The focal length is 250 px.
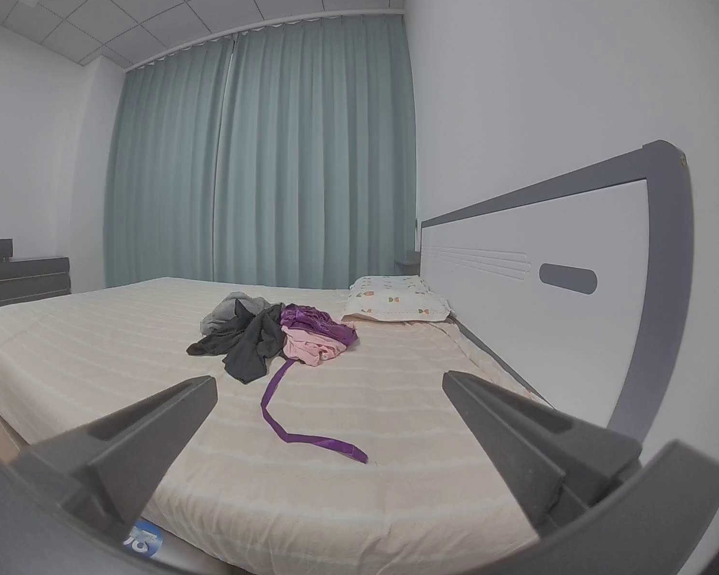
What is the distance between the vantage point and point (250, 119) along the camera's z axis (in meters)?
1.700

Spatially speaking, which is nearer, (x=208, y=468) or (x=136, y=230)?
(x=208, y=468)

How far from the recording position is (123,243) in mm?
1903

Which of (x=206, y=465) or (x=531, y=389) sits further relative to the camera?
(x=531, y=389)

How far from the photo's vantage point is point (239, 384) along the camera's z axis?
1.659ft

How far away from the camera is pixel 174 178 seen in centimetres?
178.7

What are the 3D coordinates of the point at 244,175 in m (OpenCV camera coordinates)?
(-0.949, -0.928, 1.795)

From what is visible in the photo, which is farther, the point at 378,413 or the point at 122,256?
the point at 122,256

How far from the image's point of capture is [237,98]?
1.650 m

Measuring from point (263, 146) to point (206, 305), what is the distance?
1.448 meters

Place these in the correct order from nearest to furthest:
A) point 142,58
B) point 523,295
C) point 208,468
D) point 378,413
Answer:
1. point 208,468
2. point 378,413
3. point 523,295
4. point 142,58

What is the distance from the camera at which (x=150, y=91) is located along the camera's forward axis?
159.5 cm

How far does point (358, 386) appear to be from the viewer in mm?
551

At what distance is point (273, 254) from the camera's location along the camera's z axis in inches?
75.57

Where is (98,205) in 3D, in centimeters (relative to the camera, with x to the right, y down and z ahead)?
(-285.8, -82.4, 173.1)

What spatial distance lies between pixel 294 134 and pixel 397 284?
57.73 inches

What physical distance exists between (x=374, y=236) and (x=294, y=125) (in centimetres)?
113.3

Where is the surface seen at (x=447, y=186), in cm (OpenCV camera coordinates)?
(43.0, -47.0, 111.0)

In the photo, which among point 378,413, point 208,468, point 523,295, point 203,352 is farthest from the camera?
point 203,352

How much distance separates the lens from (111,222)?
185.7 centimetres

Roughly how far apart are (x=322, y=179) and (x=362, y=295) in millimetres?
1174

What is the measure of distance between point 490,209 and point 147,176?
112.46 inches

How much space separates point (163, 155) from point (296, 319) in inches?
94.53
